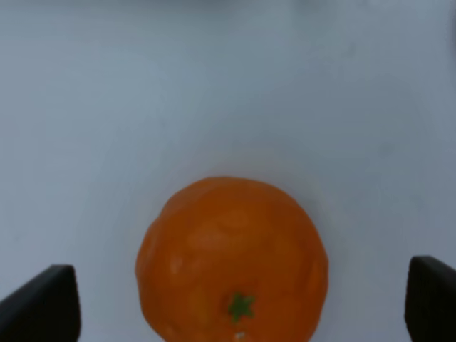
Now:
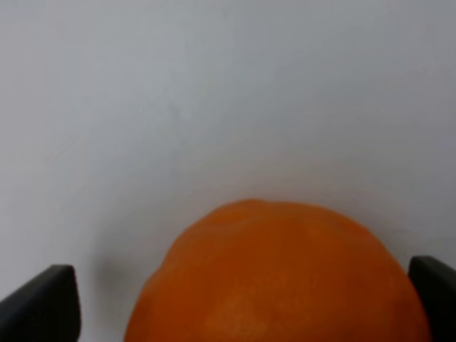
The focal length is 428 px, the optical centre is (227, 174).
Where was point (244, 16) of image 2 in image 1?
[209, 54]
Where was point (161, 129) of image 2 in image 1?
[154, 128]
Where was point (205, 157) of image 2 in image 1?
[185, 147]
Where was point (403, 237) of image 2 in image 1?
[320, 200]
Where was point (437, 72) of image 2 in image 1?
[334, 89]
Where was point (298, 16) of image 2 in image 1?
[245, 54]
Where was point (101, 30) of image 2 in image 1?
[114, 62]
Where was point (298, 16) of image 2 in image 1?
[245, 53]
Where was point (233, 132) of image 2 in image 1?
[204, 130]
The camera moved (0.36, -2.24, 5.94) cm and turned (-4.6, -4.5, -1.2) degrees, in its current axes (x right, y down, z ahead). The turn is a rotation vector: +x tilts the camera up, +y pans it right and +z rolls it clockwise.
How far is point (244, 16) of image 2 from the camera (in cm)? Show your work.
Match in image 1: (209, 54)
Lens distortion: small
Corrected for the turn = (209, 54) rotated by (4.6, 4.5, 1.2) degrees = (246, 16)
Parallax in x = 246 - 244 = 2 px, too small to triangulate
Depth by eye ≈ 12.0 cm
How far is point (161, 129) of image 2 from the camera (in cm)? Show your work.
Match in image 1: (154, 128)
Lens distortion: small
Corrected for the turn = (154, 128) rotated by (4.6, 4.5, 1.2) degrees = (189, 92)
Parallax in y = 92 - 129 = -37 px
Pixels from centre = 92 - 174 = -82 px
Depth = (focal length * move down - pixels from centre * move ahead) / parallax = (428 * (-2.24) - (-82) * 5.94) / (-37) = (-958.72 - (-487.08)) / (-37) = -471.64 / (-37) = 12.7 cm
